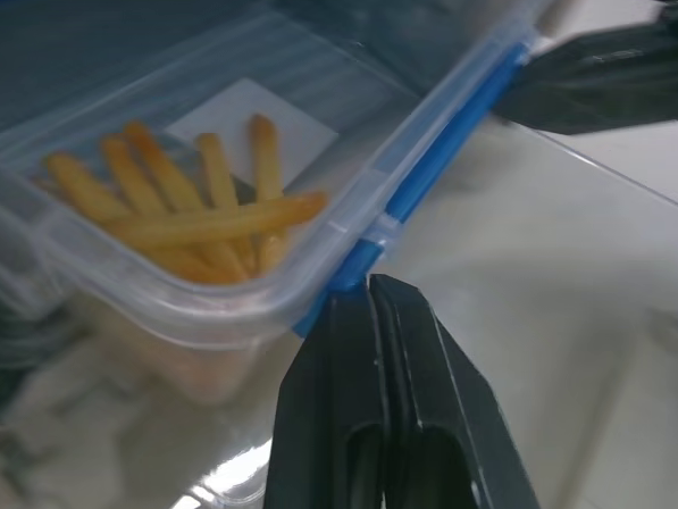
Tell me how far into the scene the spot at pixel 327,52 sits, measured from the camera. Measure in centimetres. 21.8 cm
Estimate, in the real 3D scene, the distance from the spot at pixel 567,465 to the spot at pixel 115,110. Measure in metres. 0.204 m
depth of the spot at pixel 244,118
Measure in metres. 0.180 m
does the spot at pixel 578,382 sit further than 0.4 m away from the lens Nope
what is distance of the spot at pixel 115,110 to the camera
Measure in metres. 0.174 m
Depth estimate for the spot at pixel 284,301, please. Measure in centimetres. 7.9 cm
